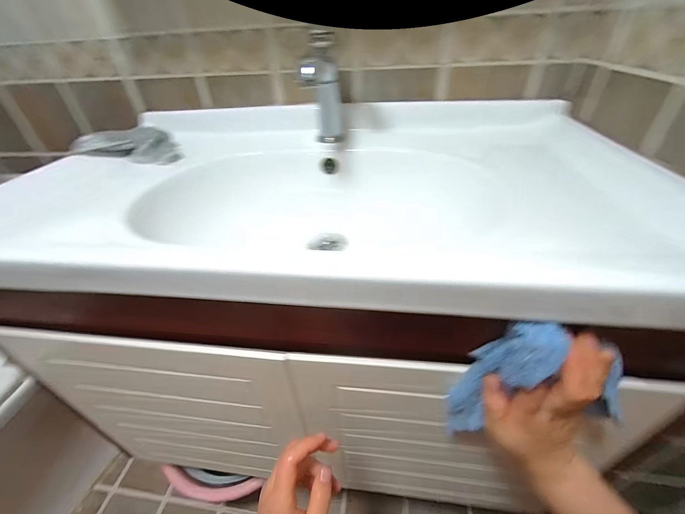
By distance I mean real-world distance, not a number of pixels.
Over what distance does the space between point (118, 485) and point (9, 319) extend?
706 millimetres

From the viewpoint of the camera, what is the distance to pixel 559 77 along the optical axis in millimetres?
507

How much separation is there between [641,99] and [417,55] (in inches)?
12.50

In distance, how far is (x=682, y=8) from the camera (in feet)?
1.061

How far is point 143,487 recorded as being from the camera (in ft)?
2.599

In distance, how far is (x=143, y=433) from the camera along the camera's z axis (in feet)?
1.781

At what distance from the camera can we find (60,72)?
618mm

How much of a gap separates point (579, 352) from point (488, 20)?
0.514m

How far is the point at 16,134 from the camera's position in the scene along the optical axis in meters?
0.697

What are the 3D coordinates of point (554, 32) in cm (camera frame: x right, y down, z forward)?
(33.6, -35.6, 47.9)

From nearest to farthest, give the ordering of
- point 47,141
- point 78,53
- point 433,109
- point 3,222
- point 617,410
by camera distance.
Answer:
1. point 617,410
2. point 3,222
3. point 433,109
4. point 78,53
5. point 47,141

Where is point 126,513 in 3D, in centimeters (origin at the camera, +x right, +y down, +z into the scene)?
(-54.9, 65.2, 76.7)

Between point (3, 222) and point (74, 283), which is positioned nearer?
point (3, 222)

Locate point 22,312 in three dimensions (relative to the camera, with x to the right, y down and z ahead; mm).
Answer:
(-408, 70, 385)

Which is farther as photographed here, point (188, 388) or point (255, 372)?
point (255, 372)

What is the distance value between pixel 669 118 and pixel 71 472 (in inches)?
52.54

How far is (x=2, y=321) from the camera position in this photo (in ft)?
1.215

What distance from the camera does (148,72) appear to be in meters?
0.587

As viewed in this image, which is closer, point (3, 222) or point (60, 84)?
point (3, 222)

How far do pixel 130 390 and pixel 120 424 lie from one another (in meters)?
0.056

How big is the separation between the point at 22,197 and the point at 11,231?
4.8cm

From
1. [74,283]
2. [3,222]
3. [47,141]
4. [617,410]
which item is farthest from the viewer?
[47,141]

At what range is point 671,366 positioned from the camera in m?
0.267
